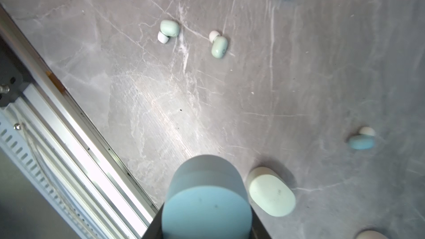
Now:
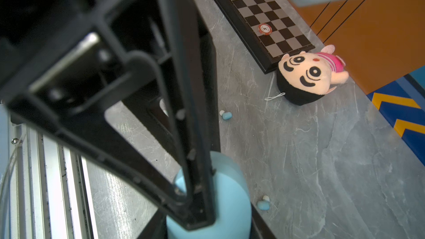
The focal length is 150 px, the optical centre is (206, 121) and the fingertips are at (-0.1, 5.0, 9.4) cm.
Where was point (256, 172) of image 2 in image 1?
[351, 91]
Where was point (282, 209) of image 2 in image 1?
[394, 139]
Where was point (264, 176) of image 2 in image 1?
[367, 94]
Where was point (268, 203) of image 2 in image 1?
[371, 139]
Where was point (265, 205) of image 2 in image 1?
[364, 144]
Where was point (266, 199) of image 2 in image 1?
[367, 133]
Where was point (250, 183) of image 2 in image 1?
[336, 113]
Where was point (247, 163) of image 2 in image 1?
[334, 79]
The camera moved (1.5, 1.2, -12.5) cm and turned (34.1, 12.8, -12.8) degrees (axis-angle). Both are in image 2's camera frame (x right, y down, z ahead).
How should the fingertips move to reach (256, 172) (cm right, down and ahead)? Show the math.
Same point in image 1: (351, 91)
Lens distortion: small
Without the rotation = (351, 91) rotated by (-34.1, -12.8, 12.8) degrees = (302, 210)
Parallax in x = 302 − 256 = 46 px
Pixels from centre = 302 − 206 = 96 px
Depth = (focal length × move right − pixels from centre × move ahead) / parallax = (150 × 1.5 − 96 × (-12.5)) / 46 = (225 − (-1200)) / 46 = 1425 / 46 = 31.0 cm
Right of the camera ≈ 10.2 cm
Down from the camera ≈ 9.8 cm
Offset = (right, down, depth) − fingertips = (10.2, 9.8, 31.0) − (-0.1, 5.0, 9.4) = (10.3, 4.8, 21.6) cm
Between the fingers? no
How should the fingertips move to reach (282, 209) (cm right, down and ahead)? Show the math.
Same point in image 1: (394, 139)
Lens distortion: small
Without the rotation = (394, 139) rotated by (-34.1, -12.8, 12.8) degrees = (354, 279)
Parallax in x = 354 − 282 = 72 px
Pixels from centre = 354 − 206 = 148 px
Depth = (focal length × move right − pixels from centre × move ahead) / parallax = (150 × 1.5 − 148 × (-12.5)) / 72 = (225 − (-1850)) / 72 = 2075 / 72 = 28.8 cm
Right of the camera ≈ 14.4 cm
Down from the camera ≈ 15.9 cm
Offset = (right, down, depth) − fingertips = (14.4, 15.9, 28.8) − (-0.1, 5.0, 9.4) = (14.5, 10.9, 19.4) cm
Between the fingers? no
